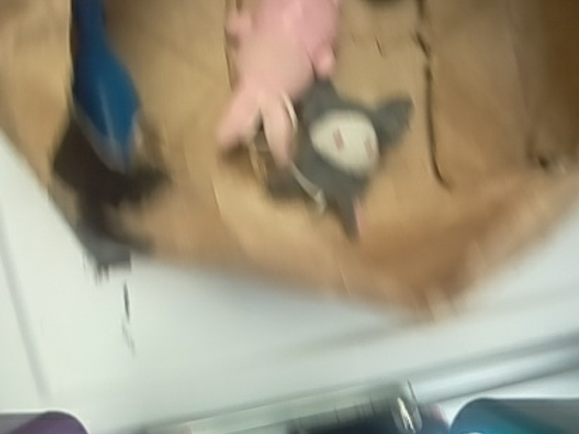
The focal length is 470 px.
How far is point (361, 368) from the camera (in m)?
0.254
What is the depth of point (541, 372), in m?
0.261
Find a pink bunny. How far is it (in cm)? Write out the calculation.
Location: (283, 38)
Edge pixels: (236, 65), (328, 73)
Span in pixels = sqrt((328 - 236)^2 + (73 - 65)^2) = 92 px
Actual span ≈ 4.7 cm
Distance from the camera = focal length * actual span / span in pixels = 470 * 4.7 / 92 = 24.0 cm
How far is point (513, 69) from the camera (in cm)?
24.2
